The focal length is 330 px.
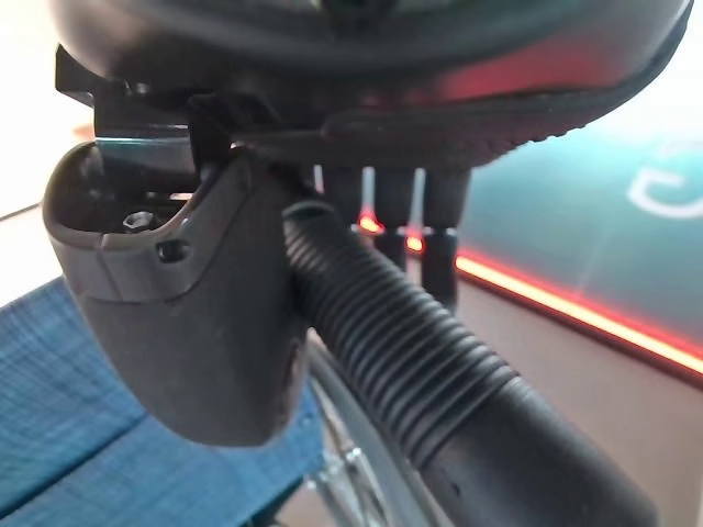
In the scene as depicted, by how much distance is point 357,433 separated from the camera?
0.235 feet

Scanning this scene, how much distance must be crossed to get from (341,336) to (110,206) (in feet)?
0.163

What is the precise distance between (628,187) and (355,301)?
788 mm

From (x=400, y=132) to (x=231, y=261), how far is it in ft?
0.130

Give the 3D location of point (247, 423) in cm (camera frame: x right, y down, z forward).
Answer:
(-2.3, 3.3, 7.4)

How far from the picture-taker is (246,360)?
0.071 meters

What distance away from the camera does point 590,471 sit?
45 mm

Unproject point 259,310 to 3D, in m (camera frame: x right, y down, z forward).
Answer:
(-0.020, 0.008, 0.071)

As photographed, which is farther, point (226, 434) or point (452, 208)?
point (452, 208)

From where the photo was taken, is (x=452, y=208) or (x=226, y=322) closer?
(x=226, y=322)

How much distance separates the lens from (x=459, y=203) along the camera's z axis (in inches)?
4.54

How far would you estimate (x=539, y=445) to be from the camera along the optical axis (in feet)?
0.148

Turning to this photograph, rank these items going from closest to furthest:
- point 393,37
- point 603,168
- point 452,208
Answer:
point 393,37
point 452,208
point 603,168

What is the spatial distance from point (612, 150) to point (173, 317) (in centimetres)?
79.4

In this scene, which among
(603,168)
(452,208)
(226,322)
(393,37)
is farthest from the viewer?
(603,168)

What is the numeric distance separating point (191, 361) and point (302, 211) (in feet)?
0.146

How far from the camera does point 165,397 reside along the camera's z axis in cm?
6.8

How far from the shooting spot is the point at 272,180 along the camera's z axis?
2.77 inches

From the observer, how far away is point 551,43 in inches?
1.73

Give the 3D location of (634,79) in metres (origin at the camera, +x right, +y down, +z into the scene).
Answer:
(0.045, -0.031, 0.052)

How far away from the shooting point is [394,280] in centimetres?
6.6

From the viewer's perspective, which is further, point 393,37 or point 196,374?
point 196,374
